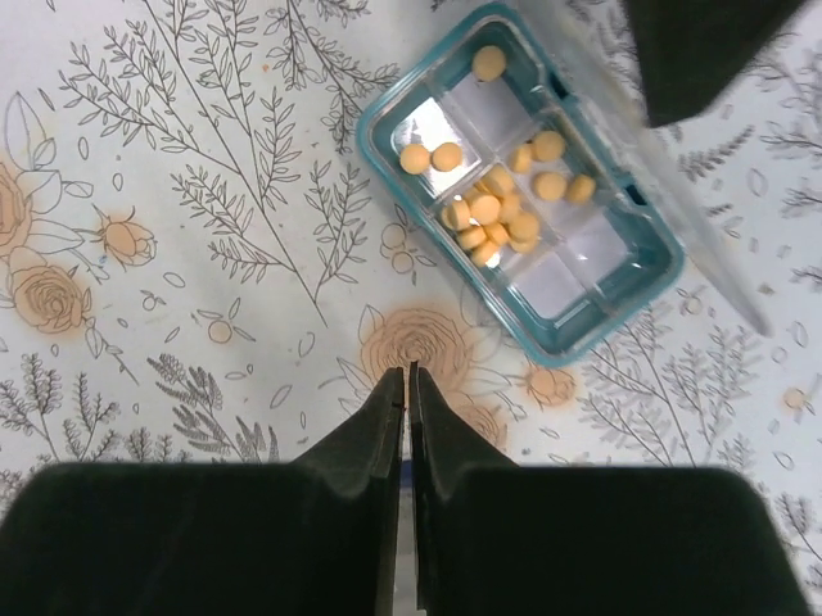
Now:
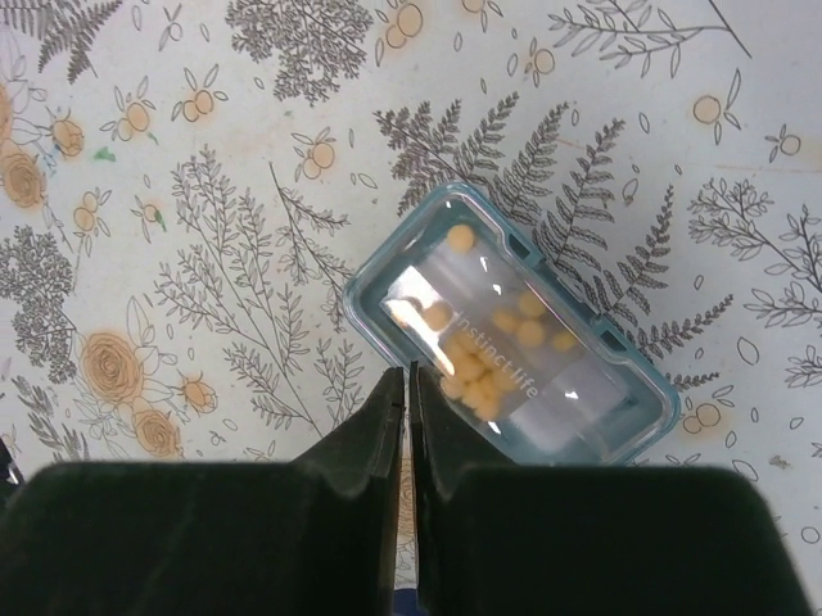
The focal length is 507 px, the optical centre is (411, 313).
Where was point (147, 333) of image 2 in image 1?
[41, 149]
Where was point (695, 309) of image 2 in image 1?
[719, 140]
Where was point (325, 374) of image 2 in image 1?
[319, 207]
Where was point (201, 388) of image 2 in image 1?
[130, 230]
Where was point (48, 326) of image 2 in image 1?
out of view
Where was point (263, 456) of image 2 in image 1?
[222, 319]
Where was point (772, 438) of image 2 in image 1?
[763, 267]
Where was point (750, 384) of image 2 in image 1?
[754, 215]
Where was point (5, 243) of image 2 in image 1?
out of view
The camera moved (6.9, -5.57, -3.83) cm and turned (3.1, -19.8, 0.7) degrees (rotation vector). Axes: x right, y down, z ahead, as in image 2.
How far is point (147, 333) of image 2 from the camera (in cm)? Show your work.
In image 1: (41, 149)
Lens distortion: small
Without the rotation = (41, 149) rotated by (-3.1, 19.8, -0.7) degrees = (264, 205)
Disparity in y = 205 - 333 = -128 px
Pixels from centre = 205 - 313 = -108 px
Depth = (focal length × move down - pixels from centre × move ahead) / disparity = (507 × (-5.57) - (-108) × (-3.83)) / (-128) = (-2823.99 - 413.64) / (-128) = -3237.63 / (-128) = 25.3 cm
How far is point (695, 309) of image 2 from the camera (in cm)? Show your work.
In image 1: (719, 140)
Lens distortion: small
Without the rotation = (719, 140) rotated by (-3.1, 19.8, -0.7) degrees = (1024, 109)
Disparity in x = 1024 - 695 = 329 px
Pixels from centre = 1024 - 411 = 613 px
Depth = (focal length × move right - pixels from centre × move ahead) / disparity = (507 × 6.9 - 613 × (-3.83)) / 329 = (3498.3 - (-2347.79)) / 329 = 5846.09 / 329 = 17.8 cm
